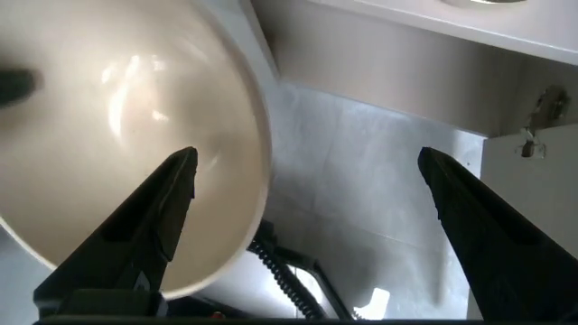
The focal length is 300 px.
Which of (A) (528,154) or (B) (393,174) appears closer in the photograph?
(A) (528,154)

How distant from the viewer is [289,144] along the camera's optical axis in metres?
0.678

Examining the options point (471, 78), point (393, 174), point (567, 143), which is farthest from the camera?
point (393, 174)

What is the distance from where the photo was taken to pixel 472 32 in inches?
9.27

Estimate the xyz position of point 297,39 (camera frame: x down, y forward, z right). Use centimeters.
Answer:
(-22.3, 54.2, 2.1)

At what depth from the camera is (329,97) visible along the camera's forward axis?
670 mm

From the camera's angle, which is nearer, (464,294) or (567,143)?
(567,143)

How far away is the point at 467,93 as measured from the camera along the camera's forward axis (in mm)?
506

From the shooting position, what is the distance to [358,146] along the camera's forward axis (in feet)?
2.165

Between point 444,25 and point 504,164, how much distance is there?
0.322m

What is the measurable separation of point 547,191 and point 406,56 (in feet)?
0.968

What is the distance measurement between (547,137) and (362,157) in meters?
0.331

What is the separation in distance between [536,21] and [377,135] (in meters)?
0.431

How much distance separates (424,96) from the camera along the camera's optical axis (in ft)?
1.694

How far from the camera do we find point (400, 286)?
0.640 meters

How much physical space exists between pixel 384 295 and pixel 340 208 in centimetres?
21.2

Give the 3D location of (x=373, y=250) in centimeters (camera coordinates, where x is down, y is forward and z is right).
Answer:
(19.8, 65.0, 19.2)

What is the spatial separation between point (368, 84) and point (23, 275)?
85.1cm

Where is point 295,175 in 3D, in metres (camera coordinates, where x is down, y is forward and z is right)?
(0.034, 0.676, 0.021)

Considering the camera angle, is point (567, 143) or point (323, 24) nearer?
point (567, 143)

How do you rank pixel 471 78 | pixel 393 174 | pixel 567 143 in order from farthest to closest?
pixel 393 174 > pixel 471 78 > pixel 567 143

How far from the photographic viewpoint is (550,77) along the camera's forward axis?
1.315 feet

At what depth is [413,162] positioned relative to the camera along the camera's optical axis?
2.132 ft
